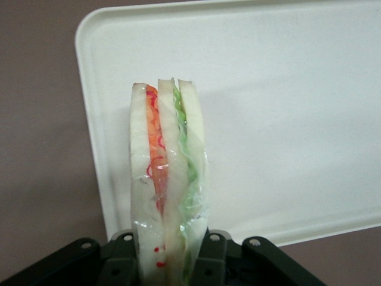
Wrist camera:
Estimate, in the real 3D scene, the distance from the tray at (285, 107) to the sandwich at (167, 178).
0.195 m
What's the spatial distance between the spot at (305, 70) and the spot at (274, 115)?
0.062 m
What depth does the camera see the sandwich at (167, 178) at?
0.116 m
